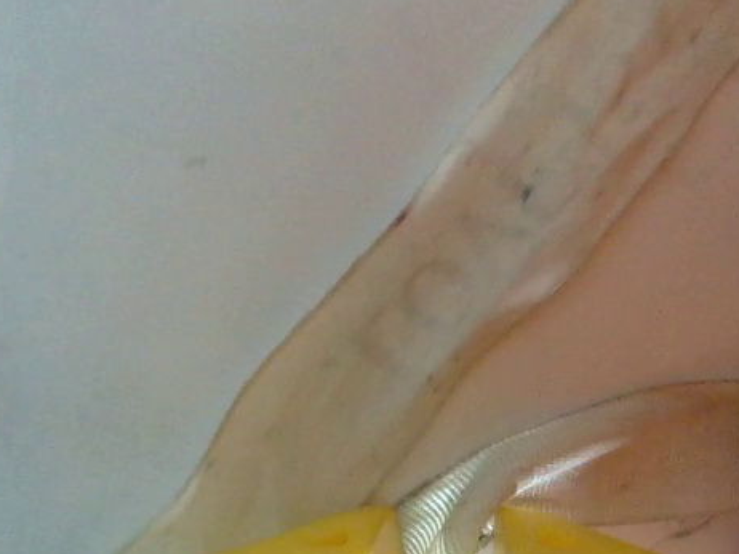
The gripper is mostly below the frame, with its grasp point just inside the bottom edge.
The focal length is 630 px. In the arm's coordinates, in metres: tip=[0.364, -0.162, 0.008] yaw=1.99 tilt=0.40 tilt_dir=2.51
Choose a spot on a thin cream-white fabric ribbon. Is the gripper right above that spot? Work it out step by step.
Thin cream-white fabric ribbon: pixel (455, 522)
Spot straight below the gripper: (442, 538)
Offset right in the picture ≈ 0.002 m
Offset up in the picture ≈ 0.004 m
Picture right, in the arm's axes = (cos(yaw), sin(yaw)) = (cos(1.99), sin(1.99)) = (-0.407, 0.913)
Picture up, in the arm's axes = (-sin(yaw), cos(yaw)) = (-0.913, -0.407)
Move = offset right × picture right + offset up × picture up = 0.002 × (-0.407, 0.913) + 0.004 × (-0.913, -0.407) = (-0.004, 0.000) m
Target = tip + move = (0.364, -0.162) + (-0.004, 0.000) = (0.360, -0.162) m
Distance to move = √((-0.004)² + 0.000²) = 0.004 m
Lined up (within 0.02 m)? 0.004 < 0.02, so yes
